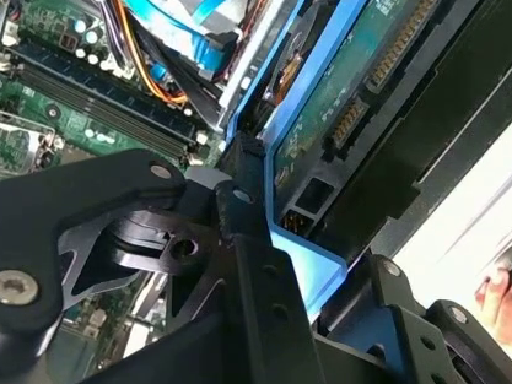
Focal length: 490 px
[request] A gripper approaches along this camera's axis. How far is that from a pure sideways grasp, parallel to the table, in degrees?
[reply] 61
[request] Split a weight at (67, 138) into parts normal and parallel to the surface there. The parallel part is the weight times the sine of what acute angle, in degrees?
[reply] 4
